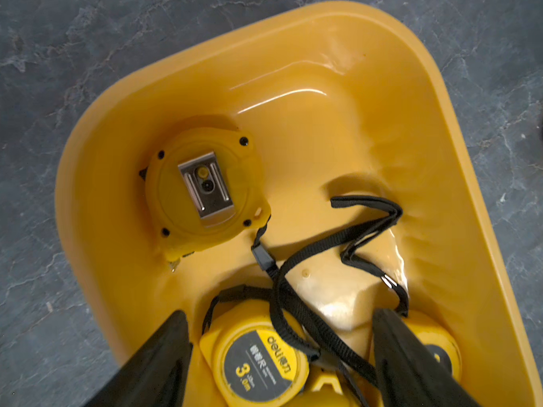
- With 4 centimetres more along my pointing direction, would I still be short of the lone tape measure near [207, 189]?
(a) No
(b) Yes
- b
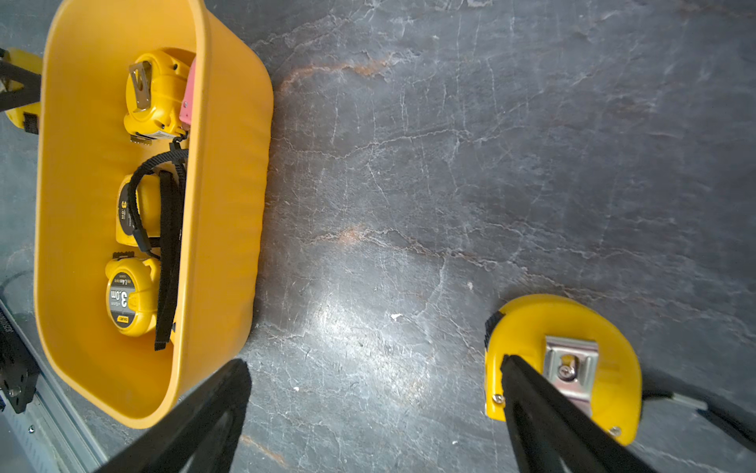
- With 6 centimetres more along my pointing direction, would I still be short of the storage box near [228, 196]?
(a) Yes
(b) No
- a
